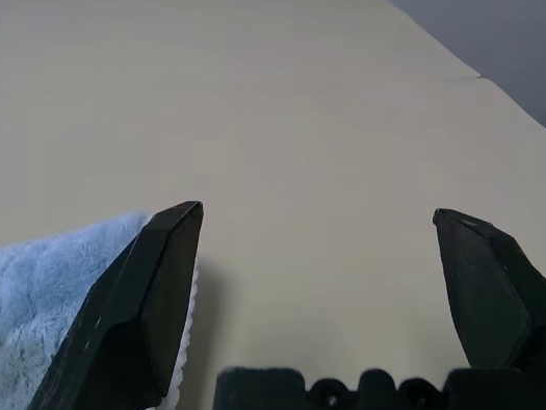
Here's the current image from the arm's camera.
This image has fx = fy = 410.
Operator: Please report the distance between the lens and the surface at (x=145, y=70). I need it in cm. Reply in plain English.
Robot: It's 39.6 cm away.
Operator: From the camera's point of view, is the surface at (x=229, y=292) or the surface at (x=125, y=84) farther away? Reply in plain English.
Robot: The surface at (x=125, y=84) is the more distant one.
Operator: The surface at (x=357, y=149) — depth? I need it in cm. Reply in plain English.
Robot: Around 29.2 cm.
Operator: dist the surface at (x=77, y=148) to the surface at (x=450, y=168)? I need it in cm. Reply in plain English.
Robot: Looks like 26.1 cm.
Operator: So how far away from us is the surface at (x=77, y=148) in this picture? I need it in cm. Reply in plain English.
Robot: Approximately 29.3 cm.
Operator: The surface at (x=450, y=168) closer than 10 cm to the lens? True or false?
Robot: false
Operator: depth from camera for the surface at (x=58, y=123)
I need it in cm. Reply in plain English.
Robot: That's 32.0 cm.
